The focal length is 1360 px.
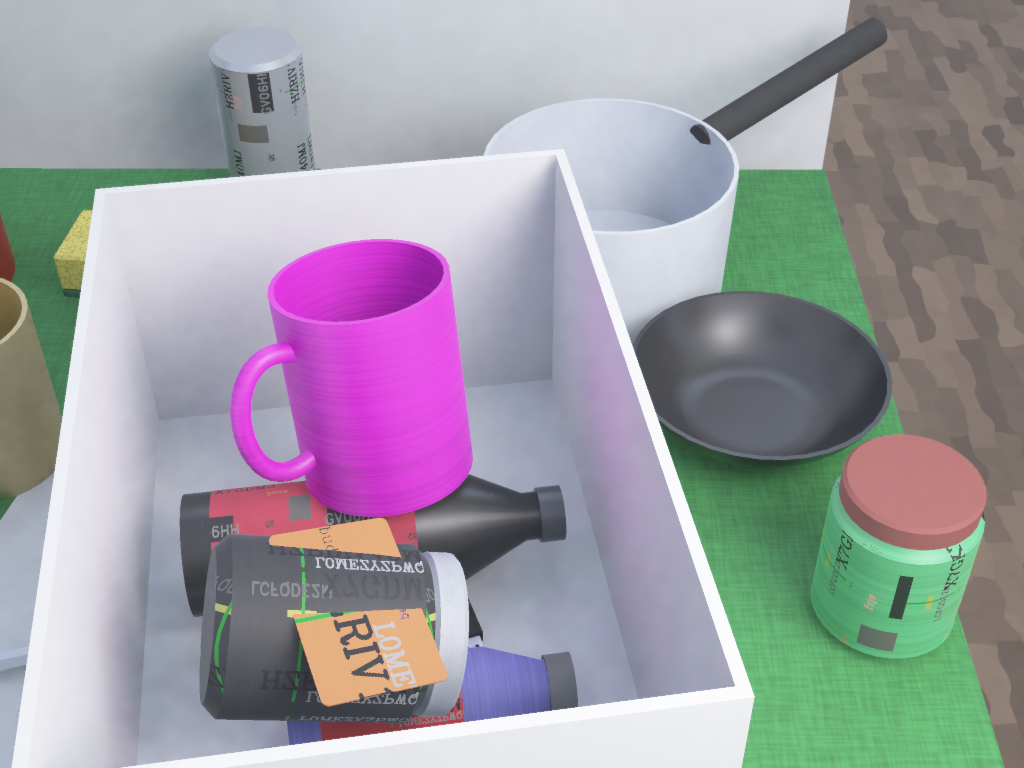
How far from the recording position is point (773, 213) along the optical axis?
1023 mm

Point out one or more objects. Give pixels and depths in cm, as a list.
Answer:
- jar (898, 545): 65.3 cm

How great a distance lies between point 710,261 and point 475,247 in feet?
0.581

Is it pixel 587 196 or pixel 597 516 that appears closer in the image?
pixel 597 516

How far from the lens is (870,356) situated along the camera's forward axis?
841 mm

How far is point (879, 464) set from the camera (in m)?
0.678

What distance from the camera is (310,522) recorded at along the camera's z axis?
692 millimetres

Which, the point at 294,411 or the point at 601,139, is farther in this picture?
the point at 601,139

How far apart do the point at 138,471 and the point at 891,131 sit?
2.269 meters

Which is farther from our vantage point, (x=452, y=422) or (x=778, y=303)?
(x=778, y=303)

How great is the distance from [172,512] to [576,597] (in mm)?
241

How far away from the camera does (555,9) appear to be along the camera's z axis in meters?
1.040

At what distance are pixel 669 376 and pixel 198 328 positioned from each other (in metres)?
0.293

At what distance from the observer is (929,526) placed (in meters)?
0.645

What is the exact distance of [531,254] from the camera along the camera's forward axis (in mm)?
808

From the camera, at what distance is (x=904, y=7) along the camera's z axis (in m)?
3.148

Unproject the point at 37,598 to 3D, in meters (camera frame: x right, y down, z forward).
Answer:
(-0.183, 0.083, 0.523)

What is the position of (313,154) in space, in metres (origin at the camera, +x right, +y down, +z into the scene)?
(-0.151, -0.174, 1.029)
